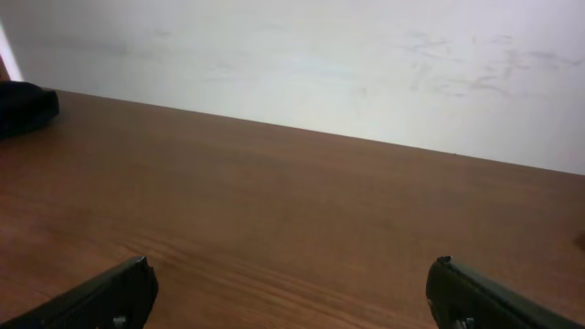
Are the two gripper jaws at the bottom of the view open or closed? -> Open
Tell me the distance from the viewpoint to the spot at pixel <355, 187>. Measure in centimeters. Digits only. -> 45.5
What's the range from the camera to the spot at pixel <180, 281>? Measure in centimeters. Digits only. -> 29.3
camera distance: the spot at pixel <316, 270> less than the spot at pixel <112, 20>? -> yep
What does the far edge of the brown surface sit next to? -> The far edge of the brown surface is next to a pale wall.
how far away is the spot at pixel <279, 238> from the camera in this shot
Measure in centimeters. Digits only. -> 35.0
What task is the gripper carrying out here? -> Unclear; nothing is being held
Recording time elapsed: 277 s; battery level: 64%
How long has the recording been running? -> 277 s
